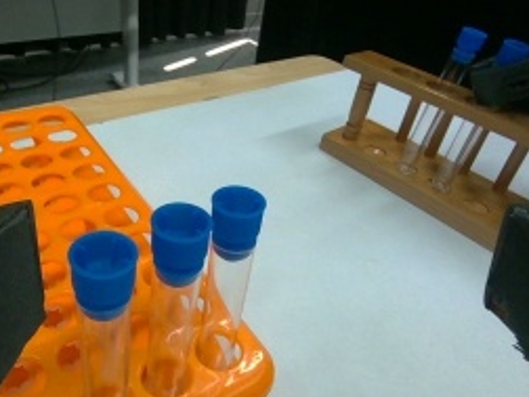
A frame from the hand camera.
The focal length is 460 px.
Input: Now determine: the blue cap at column 181, row 221 or the wooden tube rack, which is farther from the camera?
Output: the wooden tube rack
Input: What is the longest dimension of the blue cap at column 181, row 221 (m)?
Output: 0.022 m
Input: How broad is the blue cap at column 181, row 221 (m)?
Output: 0.014 m
Input: Where along the depth axis is the test tube at column 238, row 202, counting from the camera (m)?
Output: 0.141 m
Input: Taking depth into account, what's the distance between the test tube at column 238, row 202 and the blue cap at column 181, row 221 (m)?
Output: 0.024 m
